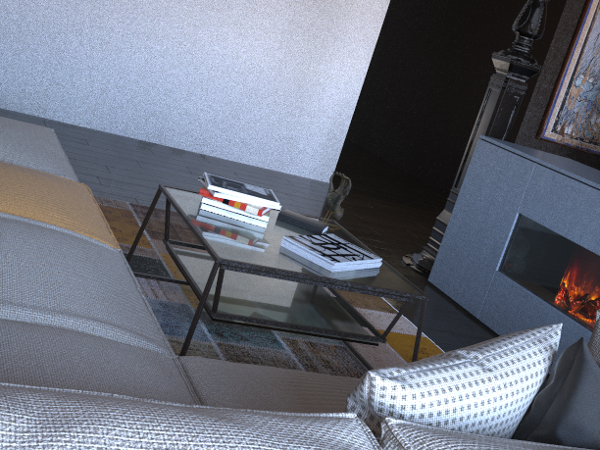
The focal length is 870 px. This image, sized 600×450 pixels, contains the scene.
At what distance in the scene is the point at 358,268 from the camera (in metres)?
2.94

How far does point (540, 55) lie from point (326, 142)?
1985mm

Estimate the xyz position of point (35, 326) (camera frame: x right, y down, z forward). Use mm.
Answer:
(-535, 207, 1744)

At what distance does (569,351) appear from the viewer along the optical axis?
4.92 ft

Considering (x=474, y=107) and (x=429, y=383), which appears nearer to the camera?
(x=429, y=383)

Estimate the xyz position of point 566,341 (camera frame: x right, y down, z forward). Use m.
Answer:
(1.12, 0.49, 3.79)

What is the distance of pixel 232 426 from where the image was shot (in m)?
1.05

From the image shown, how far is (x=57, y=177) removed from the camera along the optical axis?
2976mm

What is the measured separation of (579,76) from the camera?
7.24 metres

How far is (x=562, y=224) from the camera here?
3.93 m

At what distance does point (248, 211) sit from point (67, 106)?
3200mm

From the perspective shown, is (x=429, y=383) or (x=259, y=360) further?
(x=259, y=360)

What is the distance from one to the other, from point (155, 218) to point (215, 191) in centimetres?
130

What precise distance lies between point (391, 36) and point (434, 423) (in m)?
8.40

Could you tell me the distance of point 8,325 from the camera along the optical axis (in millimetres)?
1697

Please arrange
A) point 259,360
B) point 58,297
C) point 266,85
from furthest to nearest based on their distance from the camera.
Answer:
1. point 266,85
2. point 259,360
3. point 58,297

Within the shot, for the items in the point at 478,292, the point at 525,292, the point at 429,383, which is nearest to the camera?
the point at 429,383

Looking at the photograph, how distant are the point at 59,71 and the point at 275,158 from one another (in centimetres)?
173

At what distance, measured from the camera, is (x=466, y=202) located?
456cm

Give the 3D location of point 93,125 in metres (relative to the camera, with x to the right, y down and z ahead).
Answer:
(-1.43, -0.69, 5.92)

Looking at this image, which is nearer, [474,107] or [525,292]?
[525,292]

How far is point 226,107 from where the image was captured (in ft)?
20.5

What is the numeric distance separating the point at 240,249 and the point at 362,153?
6.41m
